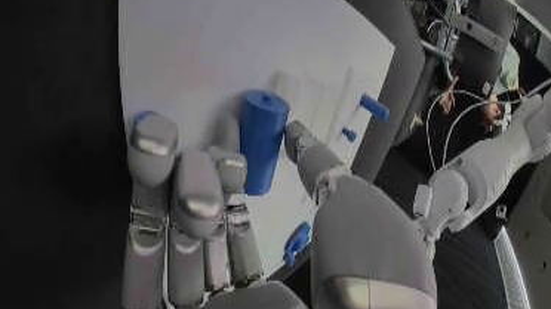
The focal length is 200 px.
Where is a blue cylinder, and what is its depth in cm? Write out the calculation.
Position in the image: (264, 114)
Edges: (240, 139), (279, 147)
Apparent size = sqrt((279 - 240)**2 + (147 - 139)**2) = 40 px
Real size ~ 2.8 cm
Depth = focal length * real size / apparent size = 200 * 2.8 / 40 = 14.0 cm
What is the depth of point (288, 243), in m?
0.339
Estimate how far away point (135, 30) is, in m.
0.073
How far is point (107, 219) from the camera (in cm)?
10.9
